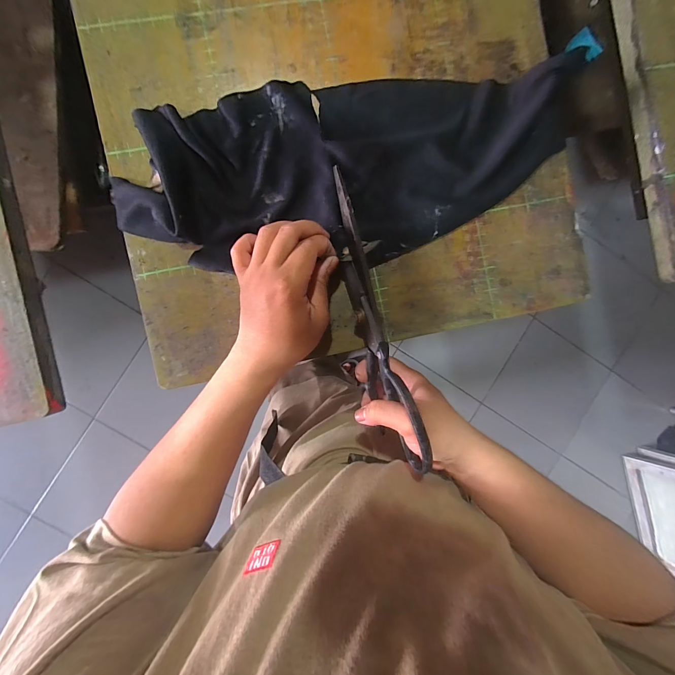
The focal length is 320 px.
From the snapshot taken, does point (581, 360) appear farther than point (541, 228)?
Yes

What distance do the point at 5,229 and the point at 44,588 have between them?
268 mm

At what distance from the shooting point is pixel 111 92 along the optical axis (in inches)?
10.34

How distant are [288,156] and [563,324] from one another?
1515 millimetres

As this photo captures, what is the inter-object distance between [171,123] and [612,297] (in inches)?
65.29

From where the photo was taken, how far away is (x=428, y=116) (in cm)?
28.1

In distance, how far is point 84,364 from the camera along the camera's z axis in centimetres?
115.7

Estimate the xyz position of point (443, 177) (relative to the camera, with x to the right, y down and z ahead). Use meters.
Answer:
(0.094, -0.141, 0.280)

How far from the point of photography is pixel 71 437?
1166 millimetres

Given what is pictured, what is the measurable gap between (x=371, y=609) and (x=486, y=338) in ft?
4.006

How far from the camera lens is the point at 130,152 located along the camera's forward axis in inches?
10.38

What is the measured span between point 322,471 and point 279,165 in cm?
26.6

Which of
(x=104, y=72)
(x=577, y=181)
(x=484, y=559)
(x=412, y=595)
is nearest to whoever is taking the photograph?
(x=412, y=595)

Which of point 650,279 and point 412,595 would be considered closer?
point 412,595

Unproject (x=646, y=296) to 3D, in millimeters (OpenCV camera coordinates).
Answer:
(1294, -171, 1328)

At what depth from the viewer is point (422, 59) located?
28.2cm

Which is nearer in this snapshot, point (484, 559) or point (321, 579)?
point (321, 579)

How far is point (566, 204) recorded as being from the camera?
0.963ft

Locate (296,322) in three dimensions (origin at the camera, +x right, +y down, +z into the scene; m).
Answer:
(-0.029, -0.011, 0.225)

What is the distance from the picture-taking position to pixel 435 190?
28.0 centimetres

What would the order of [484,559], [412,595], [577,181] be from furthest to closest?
1. [577,181]
2. [484,559]
3. [412,595]

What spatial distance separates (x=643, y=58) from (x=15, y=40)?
1105 millimetres

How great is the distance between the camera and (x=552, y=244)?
29.7cm
